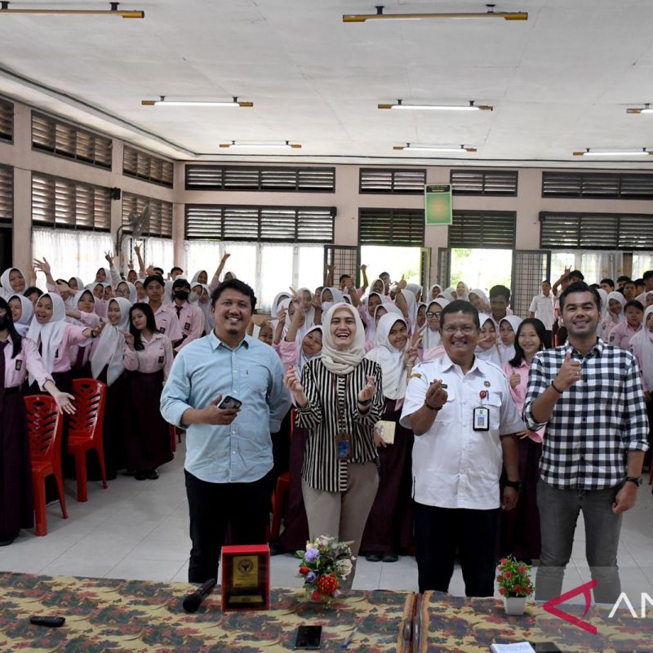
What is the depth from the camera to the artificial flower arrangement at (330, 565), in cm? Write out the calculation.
Edges: (325, 536), (325, 602)
Actual span parallel to the image plane ≈ 20.2 cm
Span in the image = 602 - 536 = 66 px
Focal length ≈ 780 px
Depth = focal length × actual span / span in the image = 780 × 20.2 / 66 = 238.7 cm
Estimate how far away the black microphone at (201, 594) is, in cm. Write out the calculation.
Edges: (212, 578), (186, 612)
Actual span parallel to the image plane ≈ 12.6 cm
Span in the image = √((212 - 186)² + (612 - 578)²) = 43 px
Depth = focal length × actual span / span in the image = 780 × 12.6 / 43 = 228.6 cm
